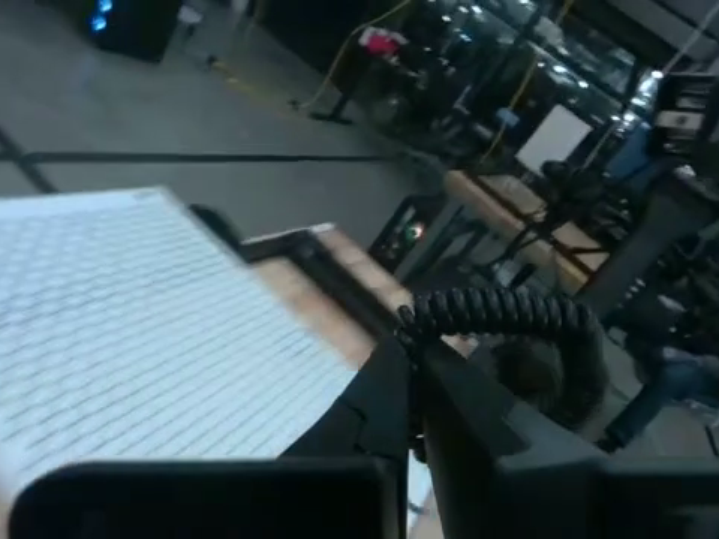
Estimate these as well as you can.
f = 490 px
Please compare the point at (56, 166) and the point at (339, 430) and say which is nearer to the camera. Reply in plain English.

The point at (339, 430).

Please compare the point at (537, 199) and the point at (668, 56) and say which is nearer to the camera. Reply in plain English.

The point at (537, 199).

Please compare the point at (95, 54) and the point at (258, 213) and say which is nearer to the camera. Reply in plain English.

The point at (258, 213).

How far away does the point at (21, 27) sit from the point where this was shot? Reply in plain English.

Maybe 2.80 meters.

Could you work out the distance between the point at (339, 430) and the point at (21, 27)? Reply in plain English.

Looks like 3.63 meters.

